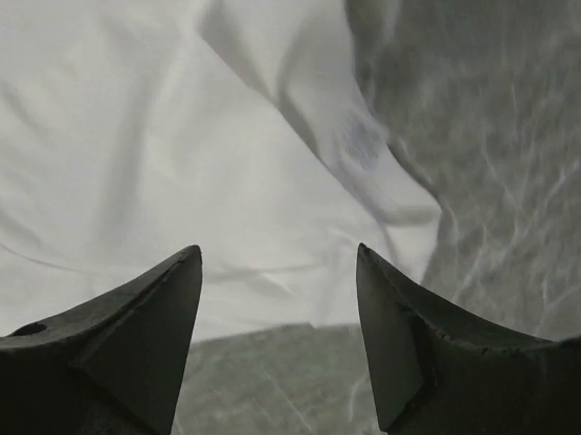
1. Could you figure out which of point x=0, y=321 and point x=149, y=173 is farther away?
Point x=0, y=321
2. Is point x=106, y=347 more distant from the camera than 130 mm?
No
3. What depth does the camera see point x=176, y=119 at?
Roughly 218 mm
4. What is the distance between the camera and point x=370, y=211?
Roughly 249 mm
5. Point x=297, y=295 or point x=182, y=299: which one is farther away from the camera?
Point x=297, y=295
